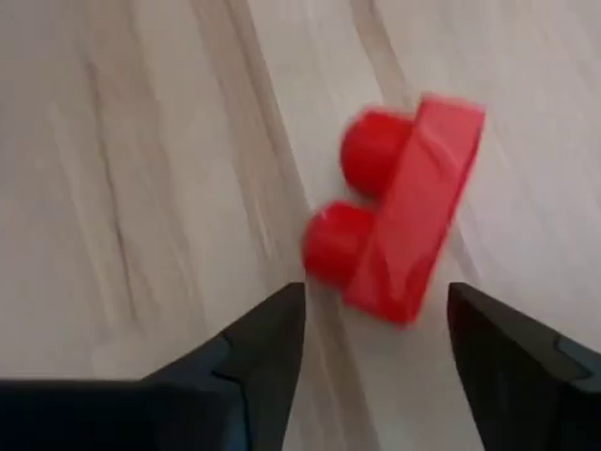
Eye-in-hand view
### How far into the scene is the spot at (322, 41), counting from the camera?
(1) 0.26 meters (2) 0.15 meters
2

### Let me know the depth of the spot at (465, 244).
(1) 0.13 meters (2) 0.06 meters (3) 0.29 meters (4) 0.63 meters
1

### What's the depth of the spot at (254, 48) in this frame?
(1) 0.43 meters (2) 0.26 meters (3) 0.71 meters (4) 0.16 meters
4

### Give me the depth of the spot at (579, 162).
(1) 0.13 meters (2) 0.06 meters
1

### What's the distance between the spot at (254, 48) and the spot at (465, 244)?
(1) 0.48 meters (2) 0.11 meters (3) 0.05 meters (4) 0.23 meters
2

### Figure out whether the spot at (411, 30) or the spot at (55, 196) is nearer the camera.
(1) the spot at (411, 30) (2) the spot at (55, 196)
1

